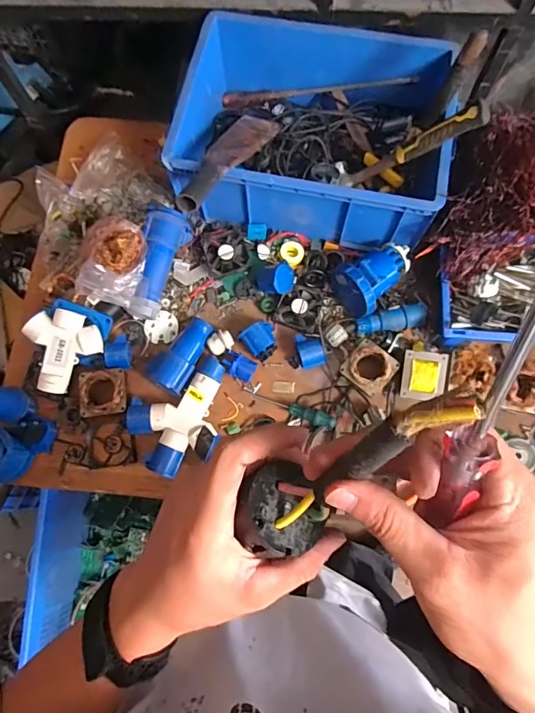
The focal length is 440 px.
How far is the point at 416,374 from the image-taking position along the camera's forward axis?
777mm

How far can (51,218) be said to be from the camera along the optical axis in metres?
0.929

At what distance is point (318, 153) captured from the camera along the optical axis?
2.988 feet

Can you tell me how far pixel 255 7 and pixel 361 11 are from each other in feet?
0.683

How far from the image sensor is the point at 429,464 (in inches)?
7.21

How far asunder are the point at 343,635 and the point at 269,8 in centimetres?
104.9

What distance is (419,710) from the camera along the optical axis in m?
0.366

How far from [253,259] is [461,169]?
392 mm

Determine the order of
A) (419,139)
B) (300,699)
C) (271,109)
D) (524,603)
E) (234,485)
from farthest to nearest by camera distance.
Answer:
1. (271,109)
2. (419,139)
3. (300,699)
4. (234,485)
5. (524,603)

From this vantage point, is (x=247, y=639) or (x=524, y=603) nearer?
(x=524, y=603)

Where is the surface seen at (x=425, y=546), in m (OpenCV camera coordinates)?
(0.066, 0.079, 0.185)

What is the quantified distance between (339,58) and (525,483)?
992 mm

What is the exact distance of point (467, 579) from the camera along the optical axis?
17.8 cm

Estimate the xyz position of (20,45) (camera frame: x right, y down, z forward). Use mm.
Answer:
(-827, -1043, 1485)

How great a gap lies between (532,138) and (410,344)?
39.1 centimetres

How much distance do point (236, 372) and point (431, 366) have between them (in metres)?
0.347

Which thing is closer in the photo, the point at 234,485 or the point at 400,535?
the point at 400,535

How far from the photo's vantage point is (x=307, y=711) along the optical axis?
314 millimetres

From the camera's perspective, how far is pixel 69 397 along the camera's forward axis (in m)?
0.830

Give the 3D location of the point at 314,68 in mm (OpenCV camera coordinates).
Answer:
(99, -610, 938)

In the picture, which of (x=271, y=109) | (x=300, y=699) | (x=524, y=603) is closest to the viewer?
(x=524, y=603)

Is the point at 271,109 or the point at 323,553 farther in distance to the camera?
the point at 271,109

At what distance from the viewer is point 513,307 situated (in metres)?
0.814
